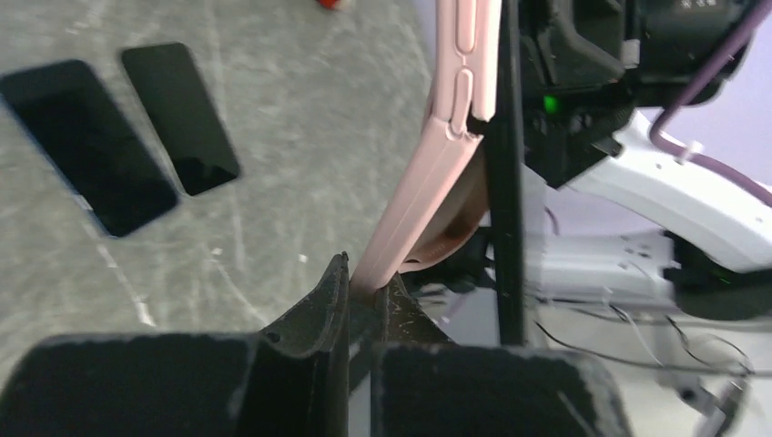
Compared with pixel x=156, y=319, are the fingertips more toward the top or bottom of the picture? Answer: Top
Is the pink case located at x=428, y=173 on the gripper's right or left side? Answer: Right
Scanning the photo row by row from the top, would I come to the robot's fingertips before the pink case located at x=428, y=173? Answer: No
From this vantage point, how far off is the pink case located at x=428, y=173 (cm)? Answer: 9 cm
